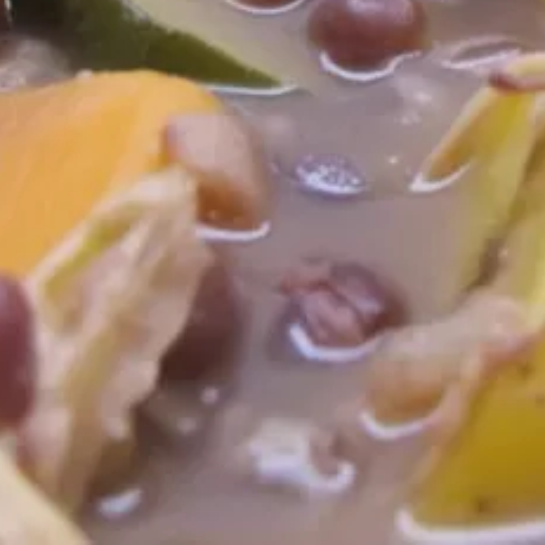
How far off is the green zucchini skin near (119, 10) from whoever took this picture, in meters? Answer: 0.206 m
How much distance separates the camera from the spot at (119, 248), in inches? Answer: 6.7 in
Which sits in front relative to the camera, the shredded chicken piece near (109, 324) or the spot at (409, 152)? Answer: the shredded chicken piece near (109, 324)
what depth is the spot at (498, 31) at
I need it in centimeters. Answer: 21.3 cm
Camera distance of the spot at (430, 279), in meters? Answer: 0.184 m
